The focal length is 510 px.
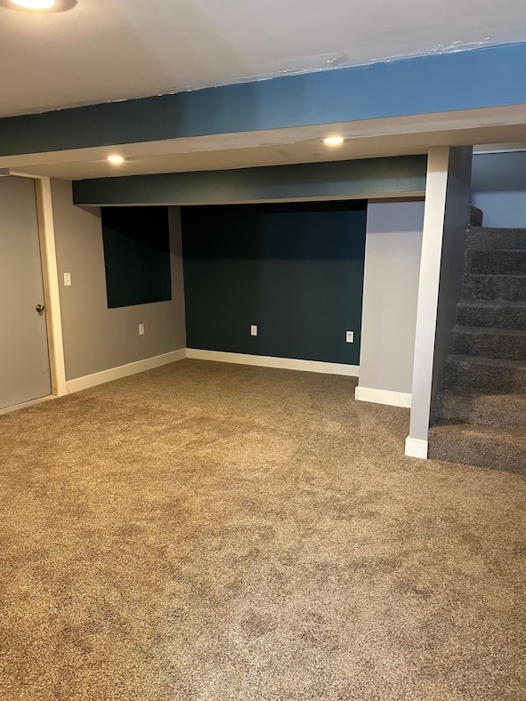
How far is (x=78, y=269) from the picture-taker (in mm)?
4919

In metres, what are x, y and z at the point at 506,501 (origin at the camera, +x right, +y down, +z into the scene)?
(1.38, 0.85, 2.87)

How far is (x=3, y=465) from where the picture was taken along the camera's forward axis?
334 centimetres

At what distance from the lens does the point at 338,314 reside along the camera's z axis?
5497 mm

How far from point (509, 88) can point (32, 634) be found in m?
2.54

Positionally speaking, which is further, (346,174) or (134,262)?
(134,262)

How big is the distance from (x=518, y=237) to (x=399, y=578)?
363cm

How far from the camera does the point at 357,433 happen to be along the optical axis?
3.89 metres

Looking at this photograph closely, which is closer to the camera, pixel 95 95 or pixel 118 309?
pixel 95 95

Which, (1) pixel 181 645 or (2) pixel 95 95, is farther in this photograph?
(2) pixel 95 95

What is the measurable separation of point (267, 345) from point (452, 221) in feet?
9.40

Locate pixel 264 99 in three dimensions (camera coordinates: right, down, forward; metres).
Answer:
(0.01, -0.99, 2.03)

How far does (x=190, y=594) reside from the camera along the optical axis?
212 centimetres

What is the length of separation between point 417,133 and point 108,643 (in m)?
2.56

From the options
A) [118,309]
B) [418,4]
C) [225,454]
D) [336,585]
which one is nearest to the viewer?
[418,4]

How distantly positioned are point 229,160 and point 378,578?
273 centimetres

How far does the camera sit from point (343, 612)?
6.63 feet

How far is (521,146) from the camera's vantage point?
16.3 feet

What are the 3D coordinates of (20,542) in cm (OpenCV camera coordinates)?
(-118, 93, 249)

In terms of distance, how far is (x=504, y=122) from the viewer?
1934 mm

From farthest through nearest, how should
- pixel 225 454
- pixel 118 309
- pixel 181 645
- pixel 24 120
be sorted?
pixel 118 309 → pixel 225 454 → pixel 24 120 → pixel 181 645

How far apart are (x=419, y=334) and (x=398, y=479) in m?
0.94

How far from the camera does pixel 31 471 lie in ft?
10.7
